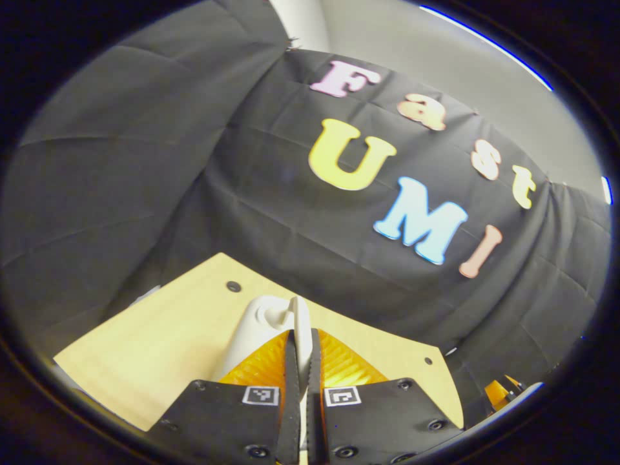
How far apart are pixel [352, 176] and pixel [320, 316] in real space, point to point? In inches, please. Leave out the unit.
29
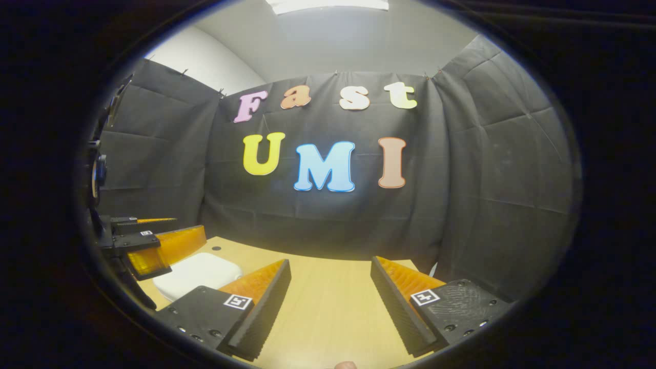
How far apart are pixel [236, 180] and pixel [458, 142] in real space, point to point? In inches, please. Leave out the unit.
53
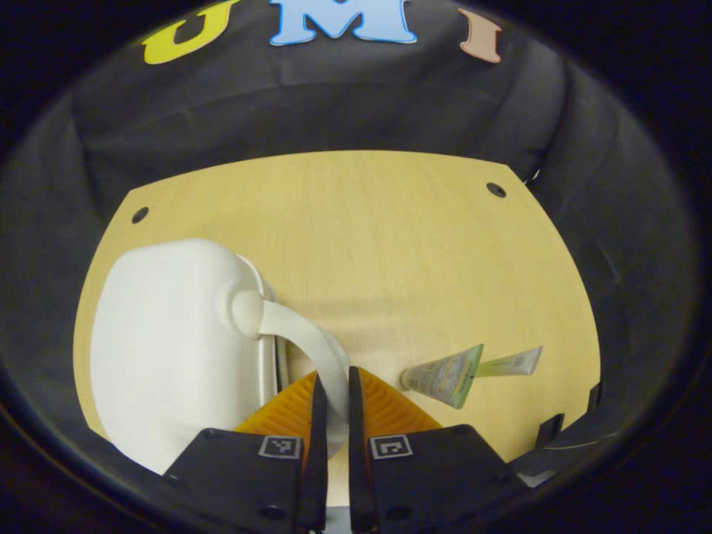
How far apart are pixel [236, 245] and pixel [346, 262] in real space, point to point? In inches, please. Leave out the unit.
8
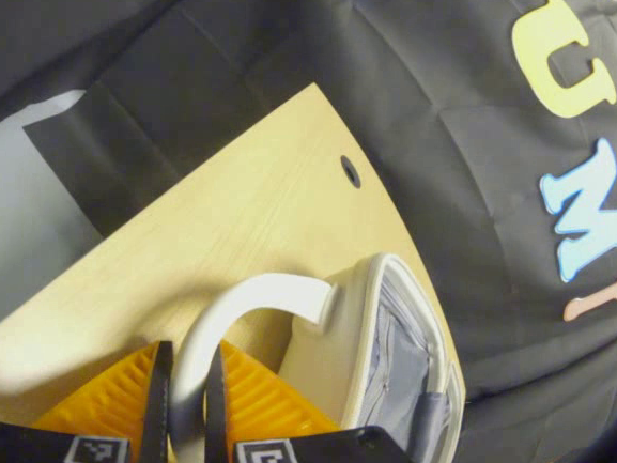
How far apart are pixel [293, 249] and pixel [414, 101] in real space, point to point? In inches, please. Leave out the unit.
29
